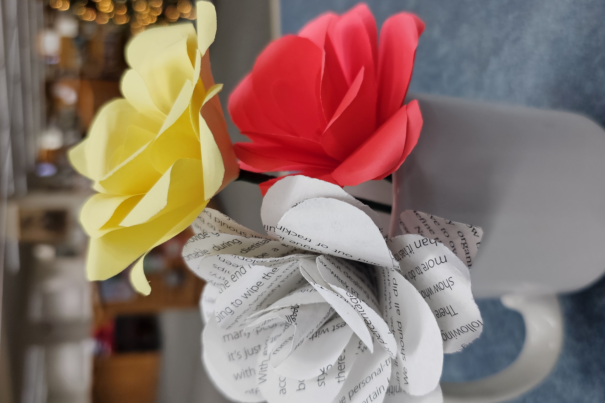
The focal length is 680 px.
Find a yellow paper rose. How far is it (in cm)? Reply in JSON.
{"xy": [155, 149], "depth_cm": 25.1}
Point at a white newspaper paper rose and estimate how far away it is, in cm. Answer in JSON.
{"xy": [334, 314], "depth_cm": 26.6}
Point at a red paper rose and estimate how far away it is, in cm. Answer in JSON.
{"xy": [332, 99], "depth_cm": 27.6}
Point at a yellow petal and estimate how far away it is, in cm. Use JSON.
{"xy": [135, 241], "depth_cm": 25.3}
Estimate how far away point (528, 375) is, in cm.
35.0
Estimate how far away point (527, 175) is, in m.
0.30
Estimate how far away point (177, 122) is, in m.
0.25
